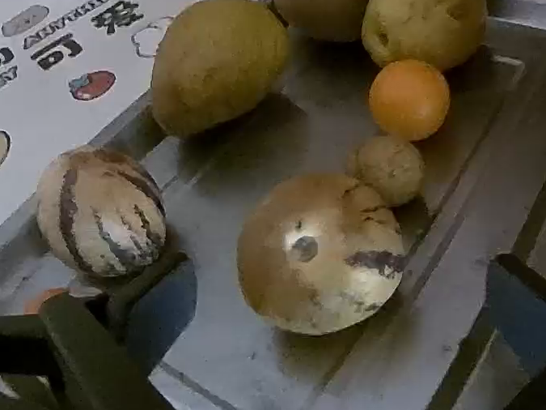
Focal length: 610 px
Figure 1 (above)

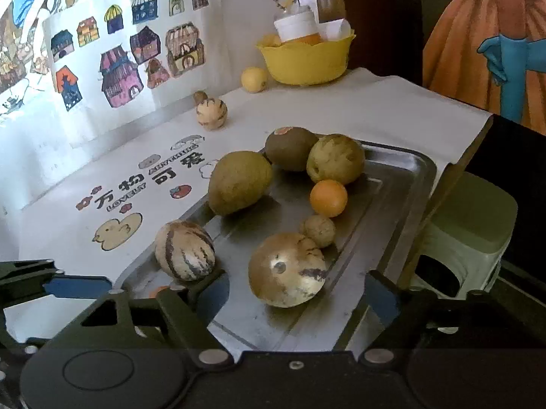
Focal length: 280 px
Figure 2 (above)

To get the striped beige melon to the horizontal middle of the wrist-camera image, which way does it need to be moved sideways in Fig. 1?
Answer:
right
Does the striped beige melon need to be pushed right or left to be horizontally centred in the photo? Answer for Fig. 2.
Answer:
right
